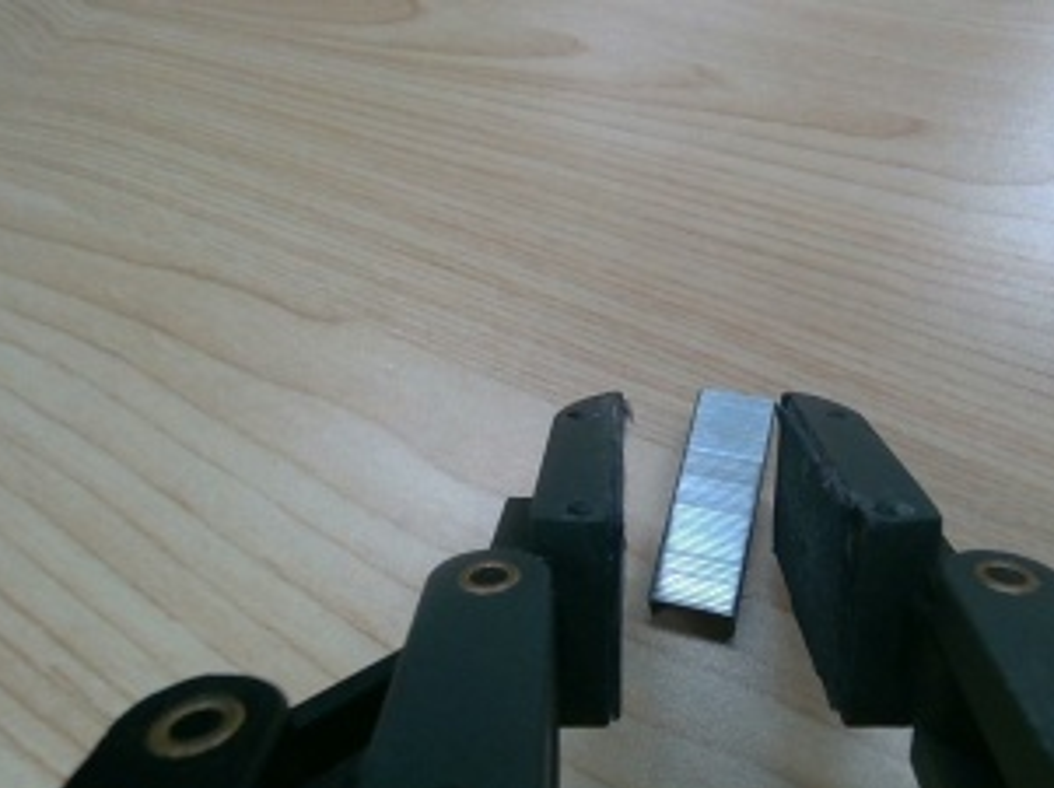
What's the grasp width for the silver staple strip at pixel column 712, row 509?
0.5 in.
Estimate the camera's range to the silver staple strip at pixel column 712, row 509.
4.5 in.
